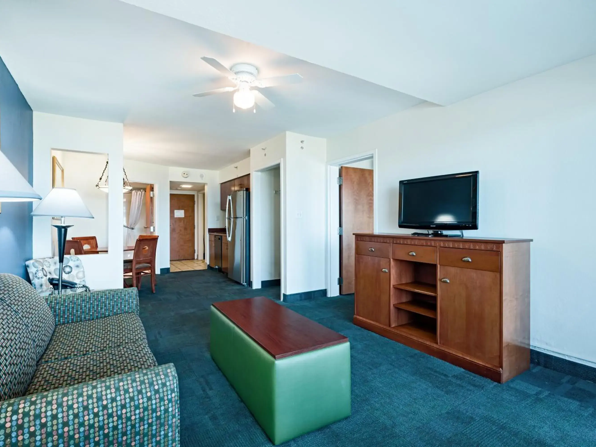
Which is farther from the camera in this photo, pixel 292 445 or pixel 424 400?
pixel 424 400

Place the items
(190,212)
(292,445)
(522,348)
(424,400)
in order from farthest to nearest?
(190,212) → (522,348) → (424,400) → (292,445)

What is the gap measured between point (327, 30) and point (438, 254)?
1905 millimetres

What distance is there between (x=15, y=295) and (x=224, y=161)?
504 centimetres

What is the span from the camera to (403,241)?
291cm

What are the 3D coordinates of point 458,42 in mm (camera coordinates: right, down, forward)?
(1041, -1179, 2039)

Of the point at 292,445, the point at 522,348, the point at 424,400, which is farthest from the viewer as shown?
the point at 522,348

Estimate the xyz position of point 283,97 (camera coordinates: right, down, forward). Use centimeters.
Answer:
(-15, -127, 309)

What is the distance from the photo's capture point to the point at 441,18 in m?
1.79

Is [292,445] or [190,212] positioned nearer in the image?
[292,445]

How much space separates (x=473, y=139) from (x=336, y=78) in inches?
54.7

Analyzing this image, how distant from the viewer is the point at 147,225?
6786mm

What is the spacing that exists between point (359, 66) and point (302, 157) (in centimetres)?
230

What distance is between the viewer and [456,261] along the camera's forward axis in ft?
8.20

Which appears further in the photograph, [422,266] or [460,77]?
[422,266]

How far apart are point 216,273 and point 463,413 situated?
18.3ft

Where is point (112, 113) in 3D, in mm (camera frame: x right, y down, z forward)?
(-2167, -1277, 3501)

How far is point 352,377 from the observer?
227 cm

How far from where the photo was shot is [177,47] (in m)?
2.17

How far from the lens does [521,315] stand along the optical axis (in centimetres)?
243

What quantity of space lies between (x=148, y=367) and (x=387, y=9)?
224 cm

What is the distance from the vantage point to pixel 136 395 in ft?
3.32

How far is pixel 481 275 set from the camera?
2.34 m
